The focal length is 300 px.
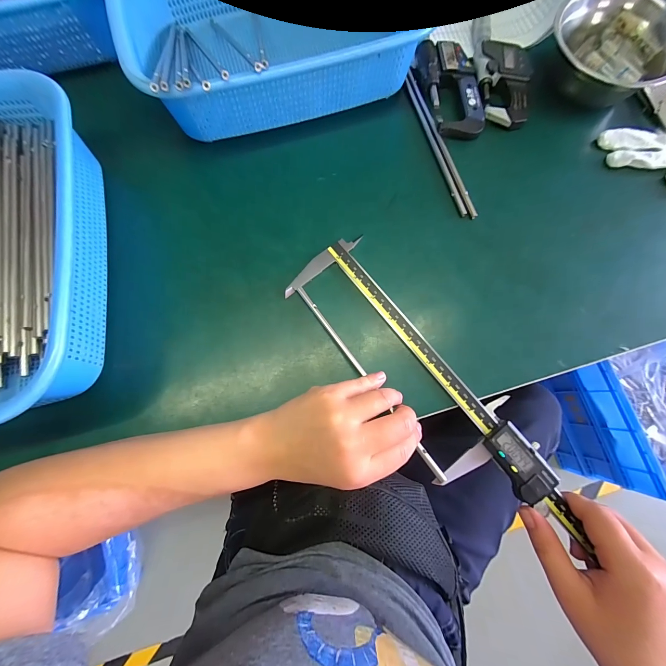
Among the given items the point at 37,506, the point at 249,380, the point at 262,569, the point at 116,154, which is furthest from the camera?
the point at 116,154

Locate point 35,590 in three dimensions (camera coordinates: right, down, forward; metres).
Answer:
(-0.167, 0.144, 0.169)

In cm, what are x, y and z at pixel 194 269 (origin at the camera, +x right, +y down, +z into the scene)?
(-13.4, -6.1, 29.2)

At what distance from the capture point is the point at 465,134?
0.313 m

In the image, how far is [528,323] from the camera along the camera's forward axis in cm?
27.6

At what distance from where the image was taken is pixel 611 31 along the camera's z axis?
0.312 meters

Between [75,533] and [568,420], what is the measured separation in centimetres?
106.2

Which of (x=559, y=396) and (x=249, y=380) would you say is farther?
(x=559, y=396)

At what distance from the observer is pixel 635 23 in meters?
0.295

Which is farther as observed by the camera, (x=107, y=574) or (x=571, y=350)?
(x=107, y=574)

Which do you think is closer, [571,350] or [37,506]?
[37,506]

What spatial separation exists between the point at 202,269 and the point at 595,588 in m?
0.395

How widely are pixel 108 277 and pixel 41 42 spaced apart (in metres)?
0.254

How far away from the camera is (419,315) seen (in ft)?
0.914

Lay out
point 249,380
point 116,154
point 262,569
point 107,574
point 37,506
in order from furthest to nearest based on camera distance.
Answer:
1. point 107,574
2. point 116,154
3. point 262,569
4. point 249,380
5. point 37,506

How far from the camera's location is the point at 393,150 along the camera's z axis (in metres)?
0.315

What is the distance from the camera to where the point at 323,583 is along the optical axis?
0.269 m

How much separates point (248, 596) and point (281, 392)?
0.190 metres

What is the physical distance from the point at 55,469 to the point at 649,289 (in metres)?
0.499

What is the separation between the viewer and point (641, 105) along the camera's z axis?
32.0cm

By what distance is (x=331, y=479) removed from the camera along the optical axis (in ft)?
0.640

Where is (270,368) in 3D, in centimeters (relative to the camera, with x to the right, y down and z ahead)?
(-5.6, 3.2, 27.2)

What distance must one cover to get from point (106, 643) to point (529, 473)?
1.058 m
